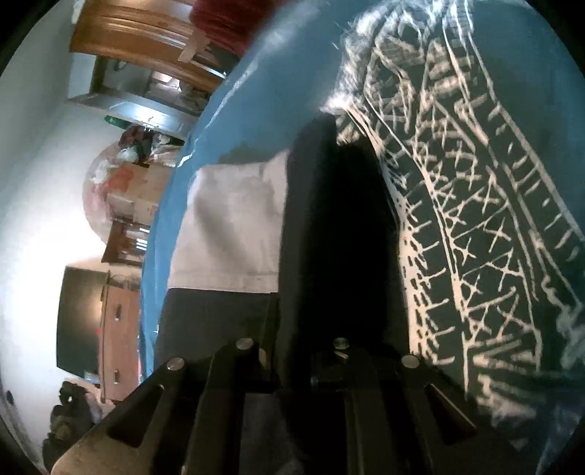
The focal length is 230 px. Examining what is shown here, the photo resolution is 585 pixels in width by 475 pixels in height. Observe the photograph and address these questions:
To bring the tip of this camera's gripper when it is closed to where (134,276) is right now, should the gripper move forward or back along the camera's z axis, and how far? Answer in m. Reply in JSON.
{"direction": "forward", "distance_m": 1.345}

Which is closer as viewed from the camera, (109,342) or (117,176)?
(109,342)

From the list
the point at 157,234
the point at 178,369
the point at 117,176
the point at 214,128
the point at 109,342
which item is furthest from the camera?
the point at 117,176

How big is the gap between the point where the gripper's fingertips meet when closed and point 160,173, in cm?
187.1

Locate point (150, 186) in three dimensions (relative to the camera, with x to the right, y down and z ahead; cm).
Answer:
(-108.7, -43.8, 144.8)

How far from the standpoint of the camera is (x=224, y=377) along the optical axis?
6.2 centimetres

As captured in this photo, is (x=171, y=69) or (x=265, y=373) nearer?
(x=265, y=373)

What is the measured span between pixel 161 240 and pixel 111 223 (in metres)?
1.448

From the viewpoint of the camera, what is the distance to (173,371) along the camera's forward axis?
0.208ft

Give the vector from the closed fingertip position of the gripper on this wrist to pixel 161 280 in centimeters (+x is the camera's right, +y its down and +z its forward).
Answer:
(-25.7, 3.7, 25.6)

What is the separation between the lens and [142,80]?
2.716 meters

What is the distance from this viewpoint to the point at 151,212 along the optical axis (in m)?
1.414

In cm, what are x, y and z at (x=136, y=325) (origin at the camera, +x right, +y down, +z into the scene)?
(-105.4, 56.2, 118.8)

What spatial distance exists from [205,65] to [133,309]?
6.009ft

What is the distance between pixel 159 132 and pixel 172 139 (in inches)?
6.23

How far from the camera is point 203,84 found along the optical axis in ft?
4.315

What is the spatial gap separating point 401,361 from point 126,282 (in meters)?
1.887

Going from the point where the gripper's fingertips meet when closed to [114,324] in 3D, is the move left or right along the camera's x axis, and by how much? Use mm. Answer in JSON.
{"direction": "left", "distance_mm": 1193}

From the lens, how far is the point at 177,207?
0.424 meters

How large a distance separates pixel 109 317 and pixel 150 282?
1121mm

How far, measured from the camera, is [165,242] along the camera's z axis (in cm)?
44.0

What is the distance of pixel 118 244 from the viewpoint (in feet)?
4.712

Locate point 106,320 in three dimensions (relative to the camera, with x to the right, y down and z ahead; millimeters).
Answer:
(-1252, 529, 1075)

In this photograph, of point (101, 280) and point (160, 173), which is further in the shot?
point (160, 173)

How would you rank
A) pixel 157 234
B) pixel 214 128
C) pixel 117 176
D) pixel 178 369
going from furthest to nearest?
1. pixel 117 176
2. pixel 157 234
3. pixel 214 128
4. pixel 178 369

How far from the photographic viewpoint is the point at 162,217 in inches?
23.15

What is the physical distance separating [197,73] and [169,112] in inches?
44.11
